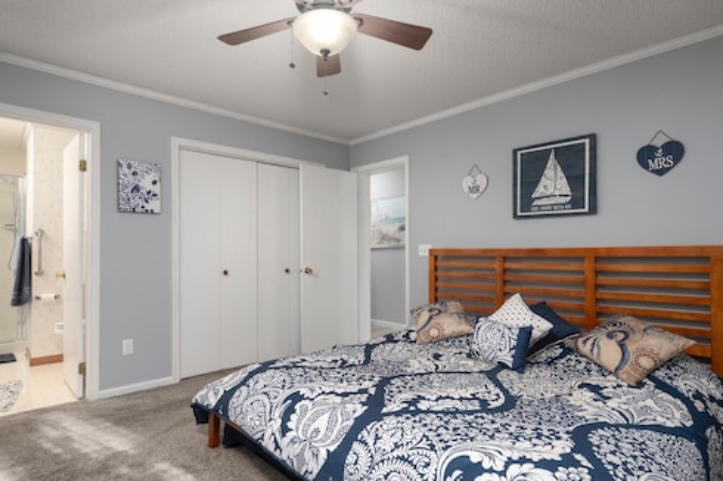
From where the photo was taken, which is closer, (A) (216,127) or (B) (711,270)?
(B) (711,270)

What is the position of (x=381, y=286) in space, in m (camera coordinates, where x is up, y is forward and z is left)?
(-0.72, 6.47, -0.30)

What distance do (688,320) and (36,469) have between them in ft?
12.5

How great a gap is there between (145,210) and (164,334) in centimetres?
106

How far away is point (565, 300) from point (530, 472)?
2258 millimetres

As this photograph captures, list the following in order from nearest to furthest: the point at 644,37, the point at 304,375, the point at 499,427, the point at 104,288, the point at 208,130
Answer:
1. the point at 499,427
2. the point at 304,375
3. the point at 644,37
4. the point at 104,288
5. the point at 208,130

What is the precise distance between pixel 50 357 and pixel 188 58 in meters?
3.56

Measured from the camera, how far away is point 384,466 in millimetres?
1464

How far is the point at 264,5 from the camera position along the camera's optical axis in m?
2.33

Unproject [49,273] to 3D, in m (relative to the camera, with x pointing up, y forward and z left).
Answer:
(-0.36, 4.55, 3.37)

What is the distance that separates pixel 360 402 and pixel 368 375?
1.27ft

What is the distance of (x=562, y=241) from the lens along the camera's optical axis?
10.8ft

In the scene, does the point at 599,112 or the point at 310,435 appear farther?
the point at 599,112

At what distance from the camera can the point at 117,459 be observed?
2.29 m

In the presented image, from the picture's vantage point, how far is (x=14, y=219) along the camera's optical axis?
5012 mm

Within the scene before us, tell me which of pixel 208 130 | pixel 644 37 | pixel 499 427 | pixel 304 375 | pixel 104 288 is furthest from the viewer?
pixel 208 130

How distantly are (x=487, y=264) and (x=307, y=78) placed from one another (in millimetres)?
2139

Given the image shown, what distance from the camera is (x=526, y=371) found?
2.42m

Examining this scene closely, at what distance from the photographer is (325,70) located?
233cm

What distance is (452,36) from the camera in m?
2.67

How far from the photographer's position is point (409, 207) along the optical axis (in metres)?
4.36

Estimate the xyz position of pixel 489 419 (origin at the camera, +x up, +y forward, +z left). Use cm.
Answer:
(-70, 164, -50)

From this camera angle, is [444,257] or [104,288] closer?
[104,288]
